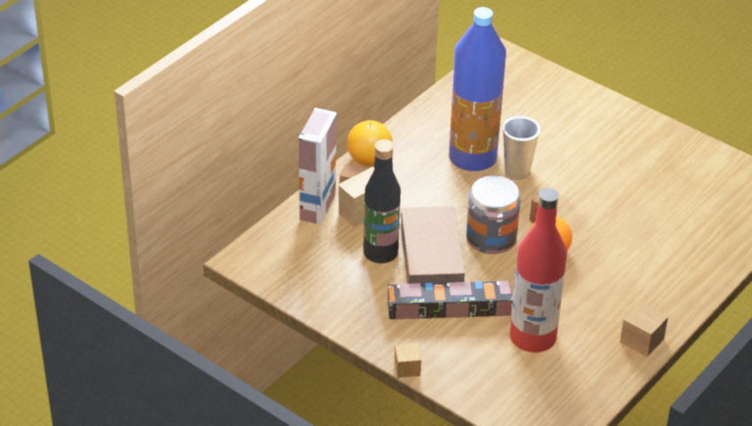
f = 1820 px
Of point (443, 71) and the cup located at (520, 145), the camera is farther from point (443, 71).
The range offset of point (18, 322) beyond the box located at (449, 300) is 0.92 m.
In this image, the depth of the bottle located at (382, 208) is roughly 2.96 m.
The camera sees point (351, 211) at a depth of 3.09 m.
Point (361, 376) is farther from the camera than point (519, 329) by 0.88 m.
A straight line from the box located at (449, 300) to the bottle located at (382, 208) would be 0.19 m long.
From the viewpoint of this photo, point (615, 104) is 3.37 m away.
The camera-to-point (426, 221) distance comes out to 3.04 m.
